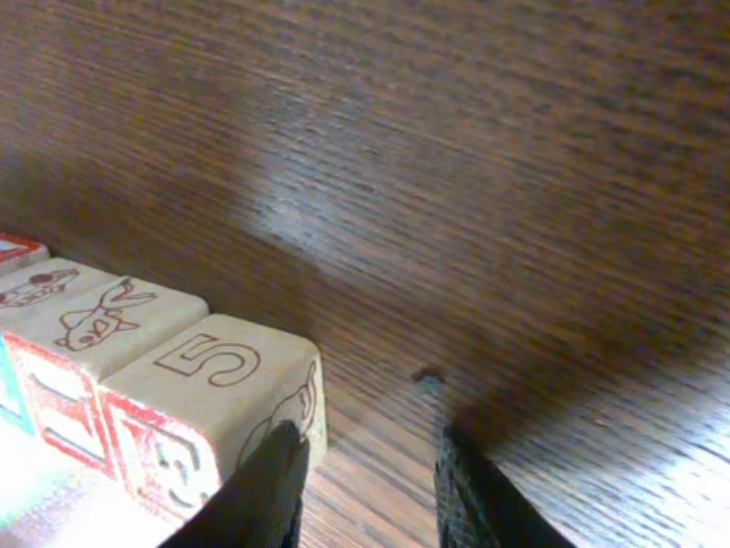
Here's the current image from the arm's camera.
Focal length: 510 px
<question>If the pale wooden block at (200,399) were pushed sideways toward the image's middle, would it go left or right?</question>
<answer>right</answer>
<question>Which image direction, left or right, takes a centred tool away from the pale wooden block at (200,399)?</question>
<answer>right</answer>
